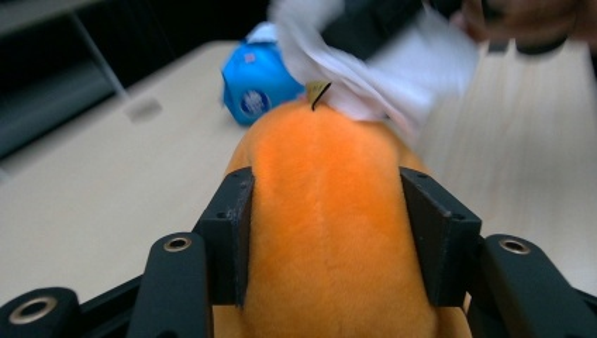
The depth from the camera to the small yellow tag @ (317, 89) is 11.0 centimeters.
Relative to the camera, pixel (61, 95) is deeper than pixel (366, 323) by 164.9 centimeters.
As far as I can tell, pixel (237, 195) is 8.4 centimeters from the camera.
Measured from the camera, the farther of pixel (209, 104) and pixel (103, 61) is pixel (103, 61).
